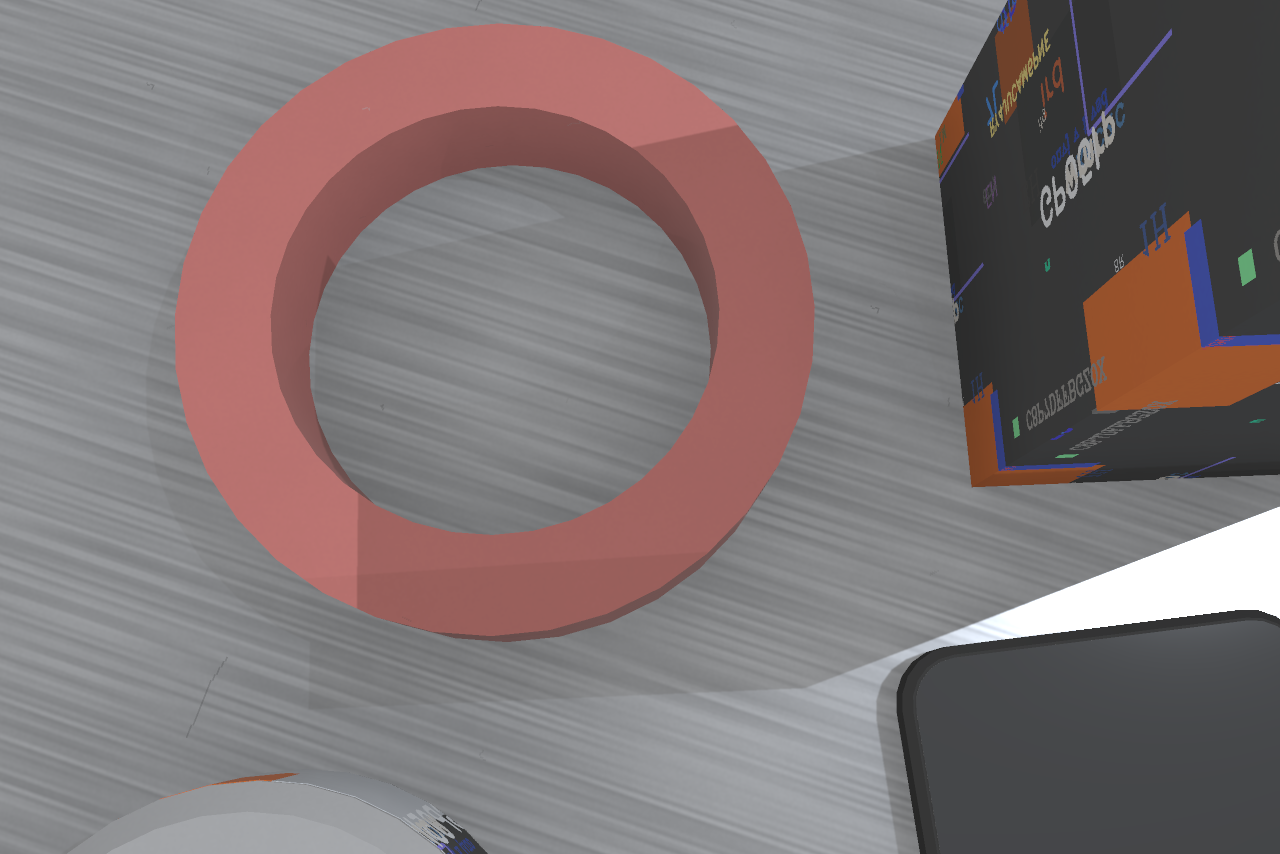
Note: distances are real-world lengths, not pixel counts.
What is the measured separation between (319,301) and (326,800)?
0.10 m

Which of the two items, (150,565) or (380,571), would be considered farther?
(150,565)

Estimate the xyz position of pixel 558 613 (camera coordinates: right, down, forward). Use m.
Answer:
(-0.013, 0.030, 0.189)

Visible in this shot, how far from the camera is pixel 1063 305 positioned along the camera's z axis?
168 mm

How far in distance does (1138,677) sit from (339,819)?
0.438 ft

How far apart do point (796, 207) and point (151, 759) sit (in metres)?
0.16

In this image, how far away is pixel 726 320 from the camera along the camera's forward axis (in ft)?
0.65

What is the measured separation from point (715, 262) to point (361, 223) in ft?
0.23

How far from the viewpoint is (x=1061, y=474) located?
20.7 centimetres

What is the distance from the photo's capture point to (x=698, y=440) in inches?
7.67

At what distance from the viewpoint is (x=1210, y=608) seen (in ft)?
0.70

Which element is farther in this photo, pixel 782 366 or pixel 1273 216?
pixel 782 366

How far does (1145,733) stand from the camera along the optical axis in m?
0.20

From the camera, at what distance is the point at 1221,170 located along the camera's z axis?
0.12 metres

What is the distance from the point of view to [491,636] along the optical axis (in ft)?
0.62

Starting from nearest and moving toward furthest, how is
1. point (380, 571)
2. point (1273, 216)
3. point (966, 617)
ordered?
point (1273, 216) → point (380, 571) → point (966, 617)

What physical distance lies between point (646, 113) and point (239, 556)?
10.8cm

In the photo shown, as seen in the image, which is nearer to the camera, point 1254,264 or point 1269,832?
point 1254,264

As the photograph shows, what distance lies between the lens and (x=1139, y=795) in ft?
0.65

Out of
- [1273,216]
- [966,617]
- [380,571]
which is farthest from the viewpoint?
[966,617]

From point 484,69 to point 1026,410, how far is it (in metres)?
0.11

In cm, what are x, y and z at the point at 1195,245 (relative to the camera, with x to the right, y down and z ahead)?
(6.1, -2.0, 12.9)

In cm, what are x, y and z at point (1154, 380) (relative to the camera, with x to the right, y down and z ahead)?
(6.2, -0.6, 14.2)
